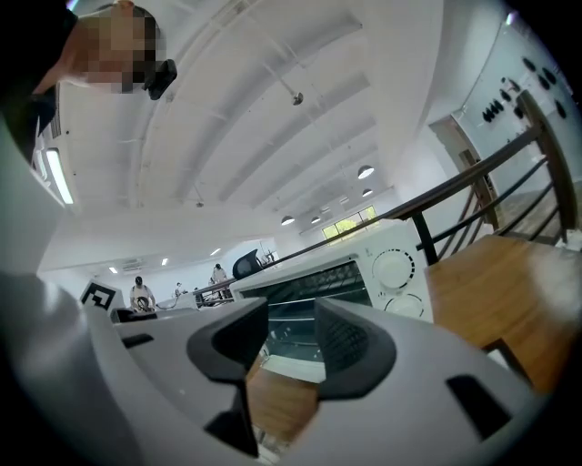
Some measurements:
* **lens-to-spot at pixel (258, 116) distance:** 2.29 metres
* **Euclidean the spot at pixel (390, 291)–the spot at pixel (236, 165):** 3.93 metres
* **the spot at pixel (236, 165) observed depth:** 3.29 metres
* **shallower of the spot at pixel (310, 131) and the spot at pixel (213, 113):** the spot at pixel (213, 113)
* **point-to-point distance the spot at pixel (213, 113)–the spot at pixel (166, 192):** 2.34 metres
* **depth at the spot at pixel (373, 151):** 4.05 metres
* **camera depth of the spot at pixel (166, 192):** 2.76 metres
